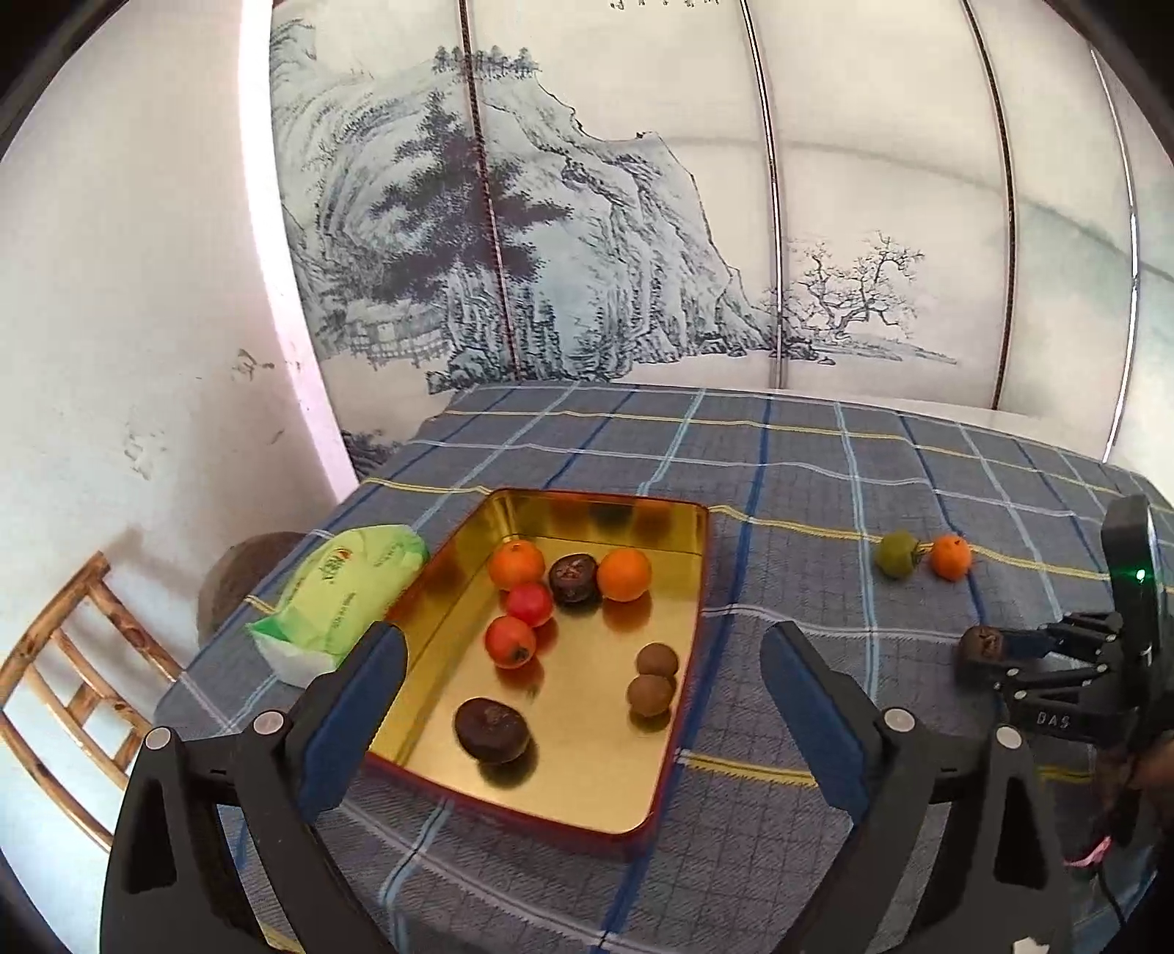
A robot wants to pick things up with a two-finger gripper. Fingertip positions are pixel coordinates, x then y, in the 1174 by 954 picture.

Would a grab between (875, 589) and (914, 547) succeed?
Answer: Yes

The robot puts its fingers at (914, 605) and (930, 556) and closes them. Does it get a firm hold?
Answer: No

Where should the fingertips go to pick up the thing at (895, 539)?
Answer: [[864, 554], [926, 578]]

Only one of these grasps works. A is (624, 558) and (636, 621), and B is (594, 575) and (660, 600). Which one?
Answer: A

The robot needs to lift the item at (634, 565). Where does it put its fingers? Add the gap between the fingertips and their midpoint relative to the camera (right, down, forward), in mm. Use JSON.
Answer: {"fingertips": [[584, 586], [665, 578]], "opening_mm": 58, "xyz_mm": [29, 61, 317]}

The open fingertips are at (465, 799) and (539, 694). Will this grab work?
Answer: No

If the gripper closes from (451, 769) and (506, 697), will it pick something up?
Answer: Yes

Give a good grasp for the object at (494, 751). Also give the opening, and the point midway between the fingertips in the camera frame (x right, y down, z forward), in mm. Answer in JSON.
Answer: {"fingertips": [[450, 765], [544, 718]], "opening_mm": 60, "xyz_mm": [-47, 133, 217]}

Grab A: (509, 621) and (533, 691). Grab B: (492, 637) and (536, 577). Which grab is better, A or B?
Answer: A

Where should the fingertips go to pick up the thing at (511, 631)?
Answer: [[475, 669], [553, 644]]

